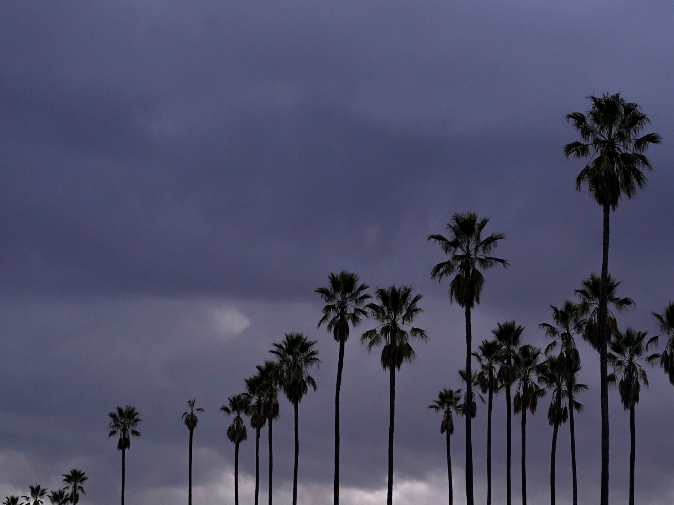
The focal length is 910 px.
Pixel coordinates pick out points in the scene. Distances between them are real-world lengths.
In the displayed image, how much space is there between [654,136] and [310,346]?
40.0m

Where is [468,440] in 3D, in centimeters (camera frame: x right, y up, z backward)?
(781, -1118, -5393)

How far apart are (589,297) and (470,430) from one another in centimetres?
1232

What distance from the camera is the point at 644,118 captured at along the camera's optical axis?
4526cm

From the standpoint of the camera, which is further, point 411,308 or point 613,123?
point 411,308

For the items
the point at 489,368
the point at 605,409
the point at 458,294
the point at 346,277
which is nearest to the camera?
the point at 605,409

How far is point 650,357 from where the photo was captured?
68.1 metres

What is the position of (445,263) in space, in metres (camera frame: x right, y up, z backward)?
(6.73, -0.71, -56.63)

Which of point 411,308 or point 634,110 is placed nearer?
point 634,110

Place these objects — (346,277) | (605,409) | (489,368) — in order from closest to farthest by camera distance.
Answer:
(605,409) < (346,277) < (489,368)

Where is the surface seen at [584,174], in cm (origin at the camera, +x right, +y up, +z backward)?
(1223, 383, -4472)

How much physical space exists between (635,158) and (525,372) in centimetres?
3326

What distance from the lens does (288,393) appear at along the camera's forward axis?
78.2 meters

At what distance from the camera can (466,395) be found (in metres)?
53.4

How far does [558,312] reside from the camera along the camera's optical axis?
65660 mm

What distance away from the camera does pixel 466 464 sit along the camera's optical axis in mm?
55282

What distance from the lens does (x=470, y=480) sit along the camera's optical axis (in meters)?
54.5

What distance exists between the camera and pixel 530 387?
7506 centimetres

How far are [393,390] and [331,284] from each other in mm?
9182

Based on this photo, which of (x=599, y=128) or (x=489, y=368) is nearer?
(x=599, y=128)

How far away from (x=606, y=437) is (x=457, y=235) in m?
18.1

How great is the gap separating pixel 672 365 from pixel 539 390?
12.5 m

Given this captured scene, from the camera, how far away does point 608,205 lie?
44.5m
